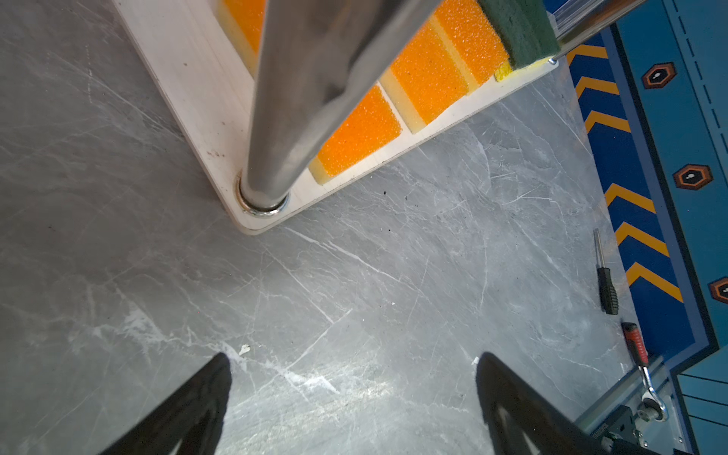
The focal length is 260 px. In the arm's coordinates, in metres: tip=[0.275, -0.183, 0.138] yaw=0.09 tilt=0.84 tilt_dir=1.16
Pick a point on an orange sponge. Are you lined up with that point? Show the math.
Orange sponge: pixel (370, 128)
Going straight down, the gripper lands at: (280, 327)
Error right in the picture ≈ 0.032 m
Error up in the picture ≈ 0.127 m
Picture right, in the arm's axes = (cos(yaw), sin(yaw)) = (cos(0.09), sin(0.09)) = (0.996, 0.090)
Picture up, in the arm's axes = (-sin(yaw), cos(yaw)) = (-0.090, 0.996)
Move = error right · picture right + error up · picture up = 0.032 · (0.996, 0.090) + 0.127 · (-0.090, 0.996) = (0.020, 0.129) m
New position = tip + move = (0.275, -0.183) + (0.020, 0.129) = (0.295, -0.054) m
Length of the move = √(0.020² + 0.129²) = 0.131 m
Lined up (within 0.02 m)? 0.131 ≥ 0.02, so no
